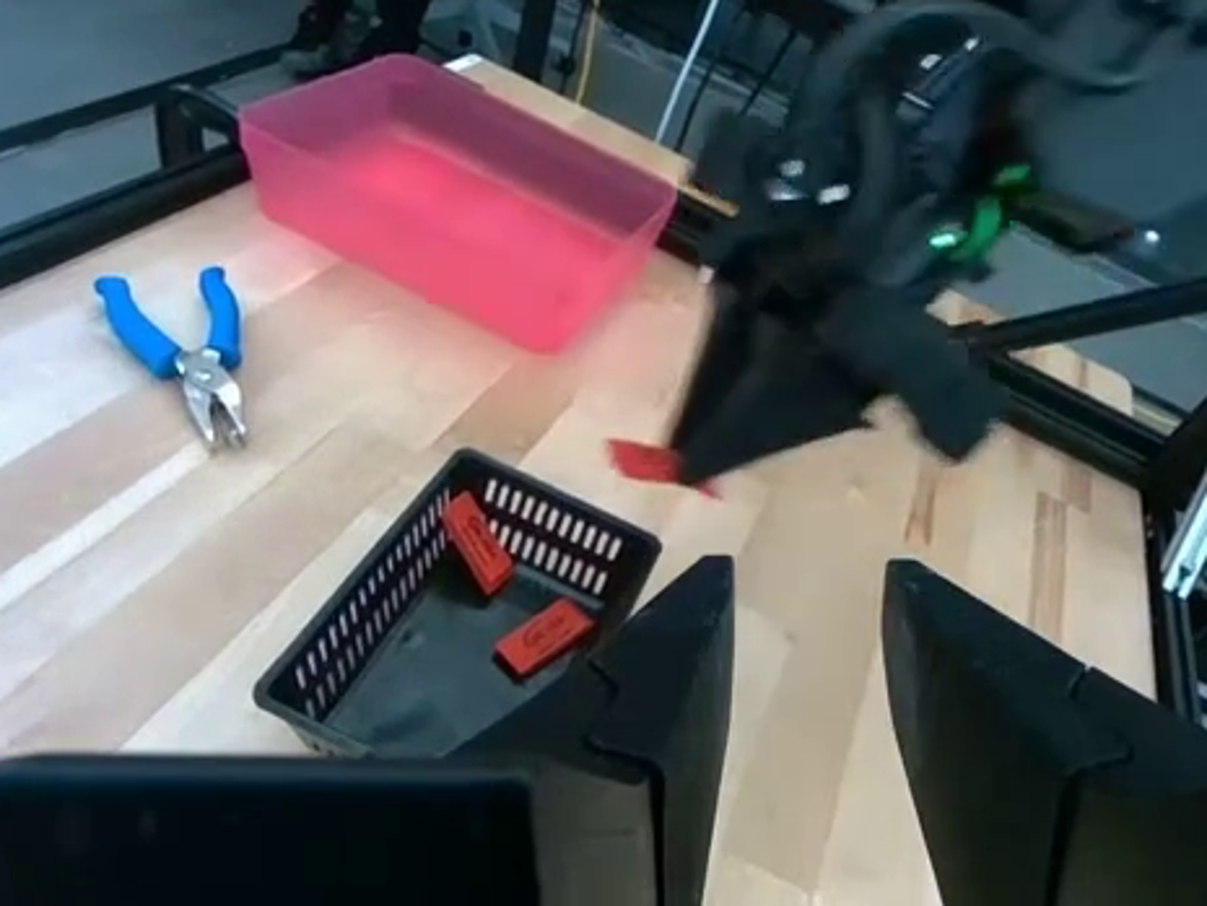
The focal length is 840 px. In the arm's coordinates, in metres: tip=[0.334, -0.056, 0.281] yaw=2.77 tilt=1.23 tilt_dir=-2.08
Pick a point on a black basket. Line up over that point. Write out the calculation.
Black basket: pixel (388, 684)
Going straight down, the gripper lands: below the image
Gap right in the image ~ -0.065 m
Gap up in the image ~ 0.147 m
Image right, in the arm's axes = (cos(yaw), sin(yaw)) = (cos(2.77), sin(2.77)) = (-0.932, 0.363)
Image up, in the arm's axes = (-sin(yaw), cos(yaw)) = (-0.363, -0.932)
Move = gap right * image right + gap up * image up = -0.065 * (-0.932, 0.363) + 0.147 * (-0.363, -0.932) = (0.007, -0.161) m
New position = tip + move = (0.334, -0.056) + (0.007, -0.161) = (0.341, -0.217) m
Length of the move = sqrt(0.007**2 + (-0.161)**2) = 0.161 m
Lined up already (within 0.02 m)? 0.161 >= 0.02, so no
